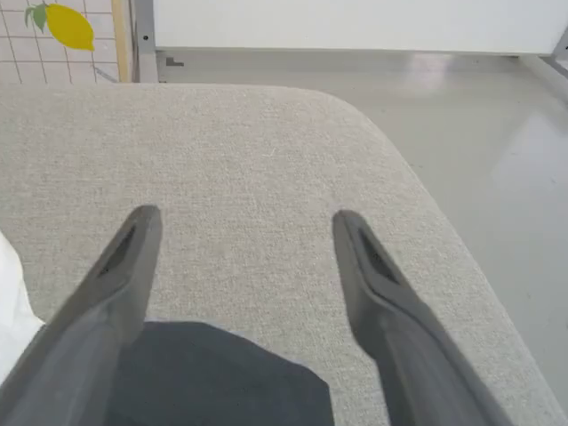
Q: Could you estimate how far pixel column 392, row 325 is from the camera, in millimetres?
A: 82
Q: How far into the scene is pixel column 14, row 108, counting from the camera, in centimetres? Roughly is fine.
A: 32
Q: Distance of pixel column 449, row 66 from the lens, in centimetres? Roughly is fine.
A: 124
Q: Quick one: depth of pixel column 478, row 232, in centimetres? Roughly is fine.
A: 80
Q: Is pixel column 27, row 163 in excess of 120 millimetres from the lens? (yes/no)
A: Yes
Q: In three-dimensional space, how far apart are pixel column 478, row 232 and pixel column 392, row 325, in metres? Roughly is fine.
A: 0.78
